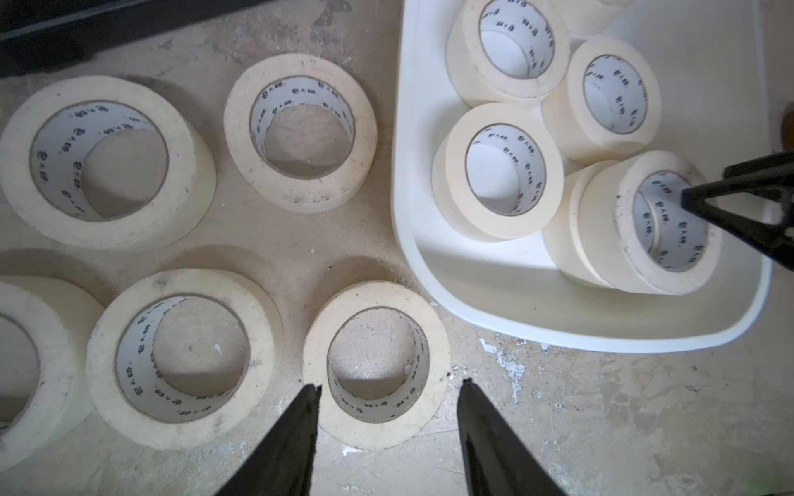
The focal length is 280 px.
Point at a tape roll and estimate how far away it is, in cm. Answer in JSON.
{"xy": [84, 109], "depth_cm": 19.4}
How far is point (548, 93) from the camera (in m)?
0.268
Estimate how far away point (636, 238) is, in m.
0.223
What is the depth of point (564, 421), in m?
0.279
